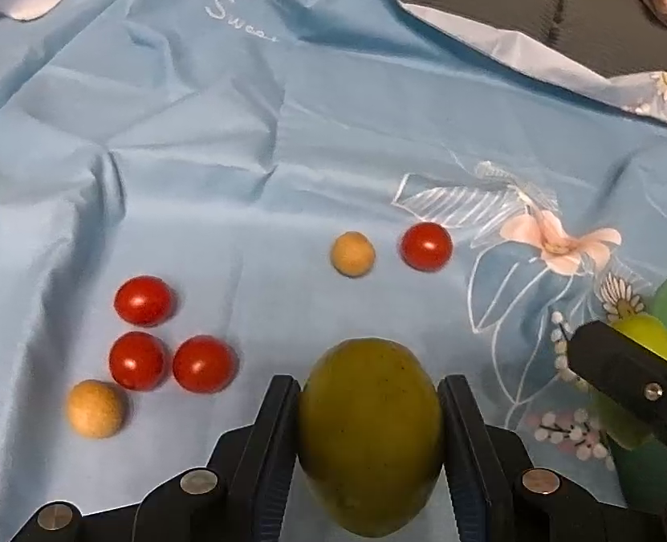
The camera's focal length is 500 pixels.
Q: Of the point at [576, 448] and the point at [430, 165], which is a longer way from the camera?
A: The point at [430, 165].
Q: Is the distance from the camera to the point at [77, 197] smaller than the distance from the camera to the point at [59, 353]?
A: No.
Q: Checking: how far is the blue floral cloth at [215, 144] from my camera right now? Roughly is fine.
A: 304 millimeters.
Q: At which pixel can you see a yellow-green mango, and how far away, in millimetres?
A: [370, 433], 96 millimeters
